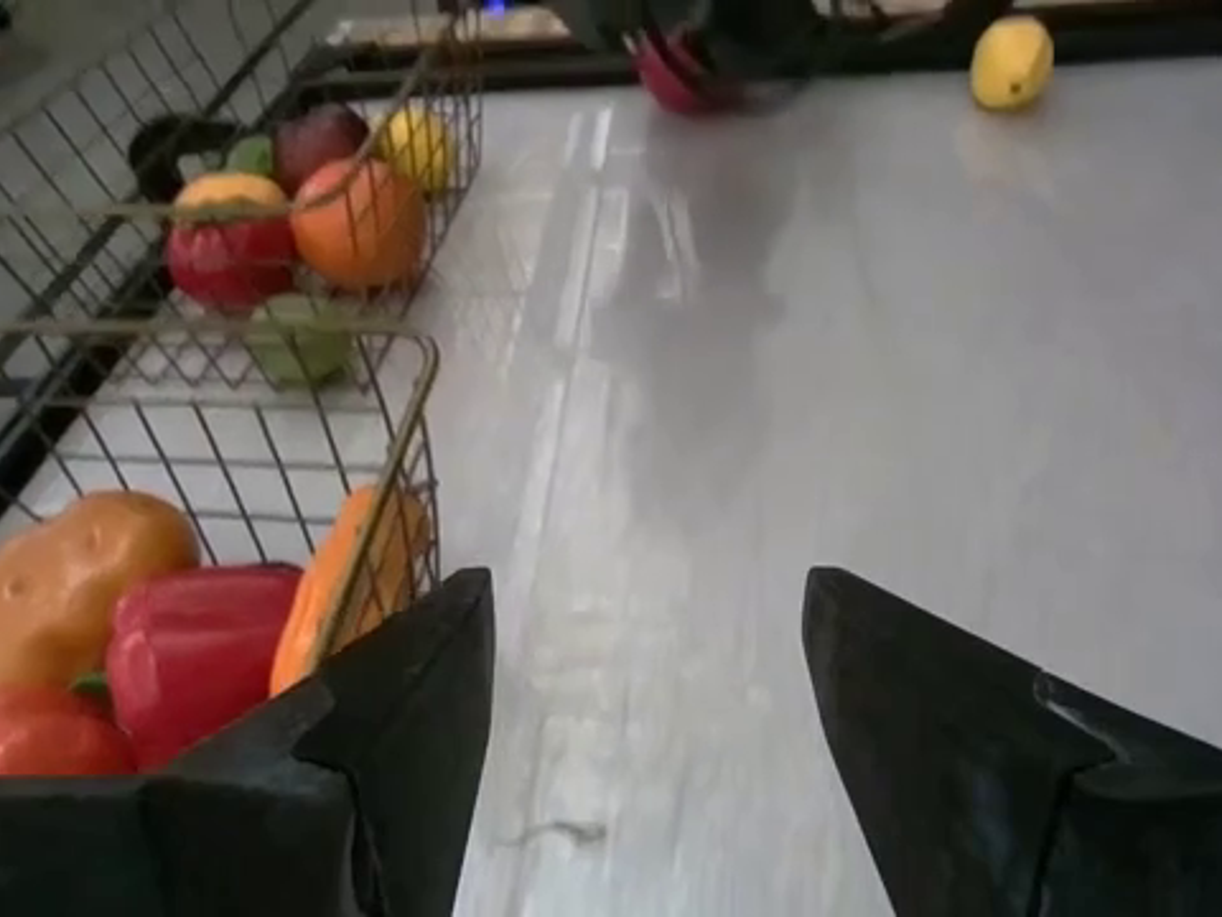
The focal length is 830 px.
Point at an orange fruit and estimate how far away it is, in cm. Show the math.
Pixel: (357, 217)
Endpoints: (294, 225), (426, 225)
Size in pixels = 426 - 294 = 132 px
Real size ≈ 7.5 cm
Depth = focal length × real size / size in pixels = 830 × 7.5 / 132 = 47.2 cm
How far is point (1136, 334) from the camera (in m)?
0.40
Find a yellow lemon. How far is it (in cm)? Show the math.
Pixel: (416, 143)
Endpoints: (391, 117), (452, 179)
Size in pixels = √((452 - 391)² + (179 - 117)²) = 87 px
Real size ≈ 5.7 cm
Depth = focal length × real size / size in pixels = 830 × 5.7 / 87 = 54.4 cm
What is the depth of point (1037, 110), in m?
0.56
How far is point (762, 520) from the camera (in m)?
0.35
